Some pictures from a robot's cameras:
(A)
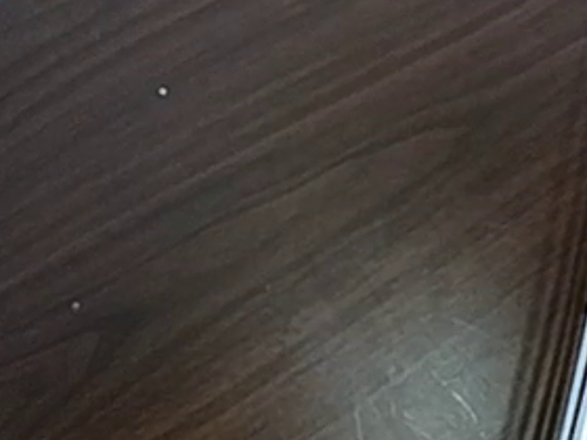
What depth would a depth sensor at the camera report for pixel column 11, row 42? approx. 40 cm
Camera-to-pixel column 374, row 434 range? approx. 29 cm
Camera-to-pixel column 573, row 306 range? approx. 31 cm
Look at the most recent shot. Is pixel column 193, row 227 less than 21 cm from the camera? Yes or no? no
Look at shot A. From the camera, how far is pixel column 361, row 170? approx. 34 cm
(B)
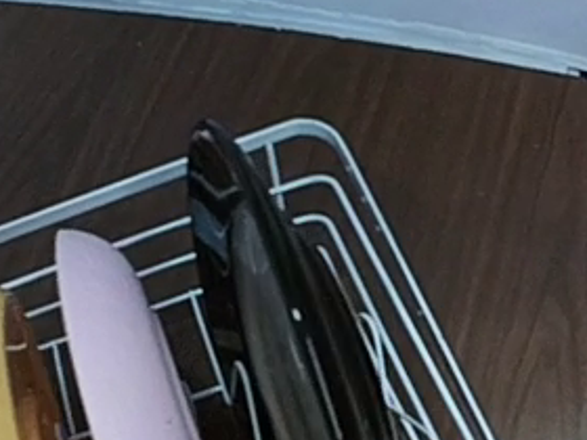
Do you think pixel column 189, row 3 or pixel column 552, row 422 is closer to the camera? pixel column 552, row 422
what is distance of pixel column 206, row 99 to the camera approx. 53 cm
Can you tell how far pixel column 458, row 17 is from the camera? approx. 58 cm
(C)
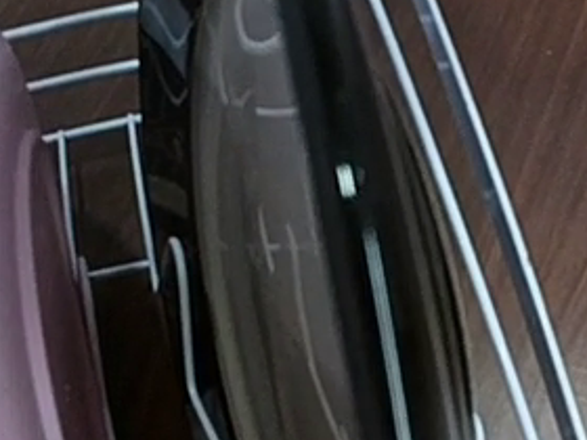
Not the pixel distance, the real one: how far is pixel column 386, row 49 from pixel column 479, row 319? approx. 13 cm
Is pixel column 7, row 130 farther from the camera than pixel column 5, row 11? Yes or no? no
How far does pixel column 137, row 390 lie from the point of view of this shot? approx. 26 cm
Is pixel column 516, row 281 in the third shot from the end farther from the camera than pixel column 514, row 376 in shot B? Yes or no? no
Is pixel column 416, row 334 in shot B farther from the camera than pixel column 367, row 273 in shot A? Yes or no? yes
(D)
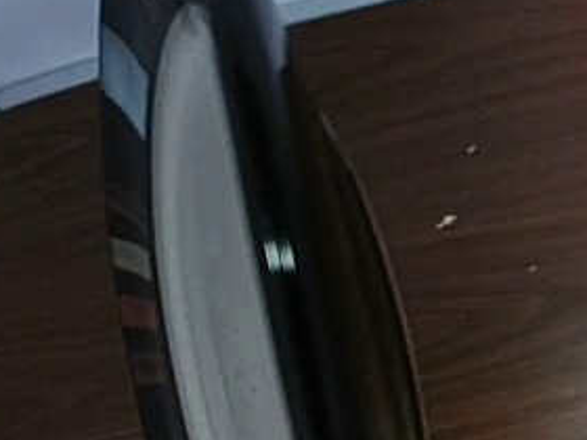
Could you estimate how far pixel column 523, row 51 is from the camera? approx. 43 cm
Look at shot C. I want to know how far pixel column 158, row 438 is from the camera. approx. 25 cm
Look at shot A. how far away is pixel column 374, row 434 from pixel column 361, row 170 approx. 13 cm
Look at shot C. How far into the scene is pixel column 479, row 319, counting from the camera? approx. 27 cm
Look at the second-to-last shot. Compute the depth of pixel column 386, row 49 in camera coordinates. approx. 32 cm
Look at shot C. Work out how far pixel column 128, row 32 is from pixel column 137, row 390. approx. 16 cm
